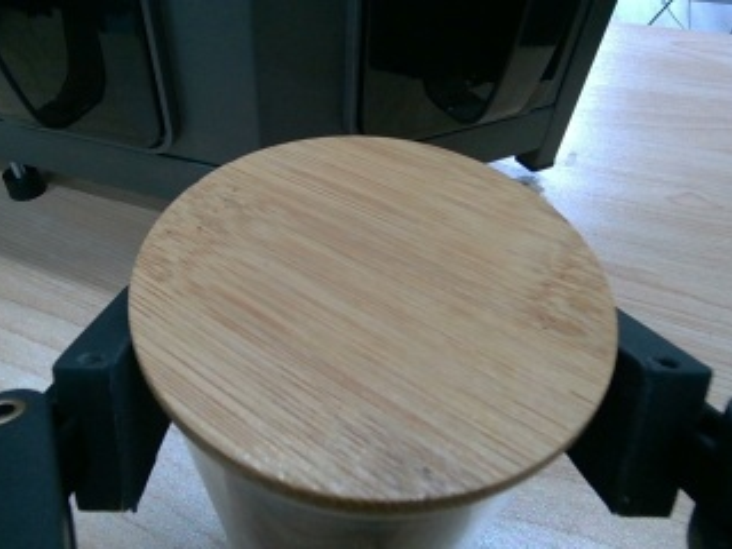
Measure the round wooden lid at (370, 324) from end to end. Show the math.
Physical size: about 5.3 cm
Edges: (131, 324), (614, 324)
Size in the image = 614 - 131 = 483 px
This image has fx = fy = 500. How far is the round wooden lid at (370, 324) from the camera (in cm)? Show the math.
Distance = focal length * physical size / size in the image = 500 * 5.3 / 483 = 5.5 cm
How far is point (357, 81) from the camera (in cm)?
14.8
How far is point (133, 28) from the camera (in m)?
0.138
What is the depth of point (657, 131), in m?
0.257
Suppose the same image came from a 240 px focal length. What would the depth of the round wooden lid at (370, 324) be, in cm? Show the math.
Distance = focal length * physical size / size in the image = 240 * 5.3 / 483 = 2.6 cm
